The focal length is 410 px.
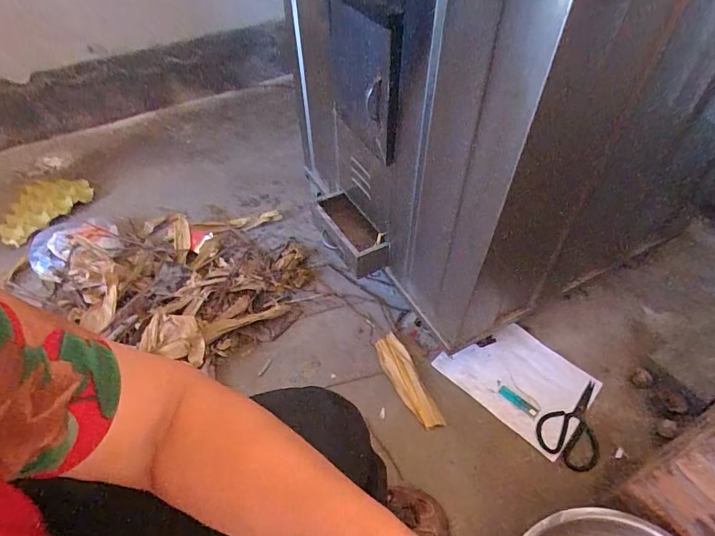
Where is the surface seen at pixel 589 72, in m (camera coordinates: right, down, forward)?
(0.245, -0.207, 0.437)

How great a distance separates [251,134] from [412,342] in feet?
2.593

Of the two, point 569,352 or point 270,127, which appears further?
point 270,127

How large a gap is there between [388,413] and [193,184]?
83.6cm

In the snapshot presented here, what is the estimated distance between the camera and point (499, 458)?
72.8 cm

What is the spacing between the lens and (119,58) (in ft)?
3.945

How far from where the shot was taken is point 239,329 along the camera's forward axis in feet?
2.840

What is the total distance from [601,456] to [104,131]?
1.584m

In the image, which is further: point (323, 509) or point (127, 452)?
point (127, 452)

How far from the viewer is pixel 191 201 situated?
44.79 inches

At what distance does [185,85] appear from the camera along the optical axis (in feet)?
4.532

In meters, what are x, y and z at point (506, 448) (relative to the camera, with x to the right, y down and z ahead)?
(0.266, 0.321, 0.738)

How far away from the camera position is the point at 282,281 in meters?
0.931

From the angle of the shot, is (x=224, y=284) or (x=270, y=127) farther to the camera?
(x=270, y=127)

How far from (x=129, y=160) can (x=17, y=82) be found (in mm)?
406

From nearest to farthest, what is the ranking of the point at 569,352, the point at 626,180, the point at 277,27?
the point at 626,180 → the point at 569,352 → the point at 277,27

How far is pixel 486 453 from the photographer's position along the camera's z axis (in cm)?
73.2

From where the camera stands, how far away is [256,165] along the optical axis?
1165 millimetres

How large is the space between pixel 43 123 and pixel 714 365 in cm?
186.0

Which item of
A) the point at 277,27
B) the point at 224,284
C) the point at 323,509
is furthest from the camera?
the point at 277,27

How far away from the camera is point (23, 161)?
1.257m

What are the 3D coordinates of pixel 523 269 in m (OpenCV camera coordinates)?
(0.273, 0.003, 0.679)

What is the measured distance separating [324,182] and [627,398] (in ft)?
2.542
